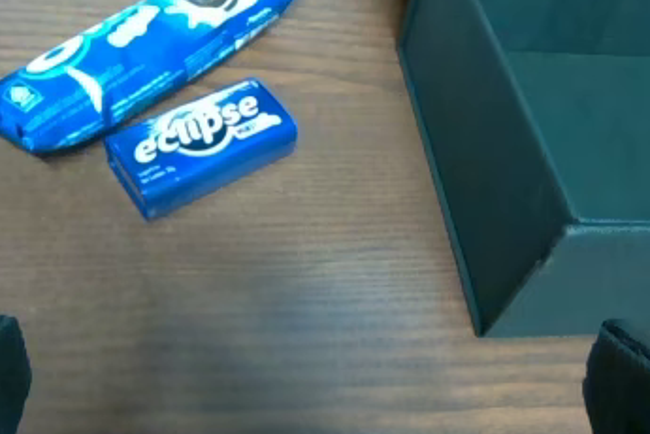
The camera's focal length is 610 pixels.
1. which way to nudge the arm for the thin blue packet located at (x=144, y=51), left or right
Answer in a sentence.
Pretty sure it's left.
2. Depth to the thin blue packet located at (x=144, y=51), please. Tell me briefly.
About 279 mm.
